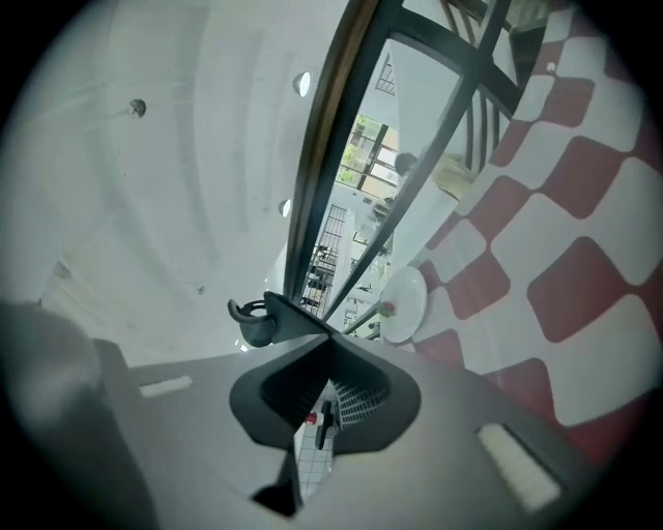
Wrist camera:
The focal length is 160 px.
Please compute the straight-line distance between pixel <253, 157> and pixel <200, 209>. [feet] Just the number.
6.3

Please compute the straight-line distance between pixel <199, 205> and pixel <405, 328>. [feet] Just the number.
13.9

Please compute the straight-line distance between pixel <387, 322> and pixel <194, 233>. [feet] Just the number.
14.1

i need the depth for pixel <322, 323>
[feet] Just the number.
1.5

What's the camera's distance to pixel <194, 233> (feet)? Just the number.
9.6

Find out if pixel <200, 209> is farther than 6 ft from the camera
yep

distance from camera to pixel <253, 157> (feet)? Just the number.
11.4

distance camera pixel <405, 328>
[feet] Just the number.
0.9

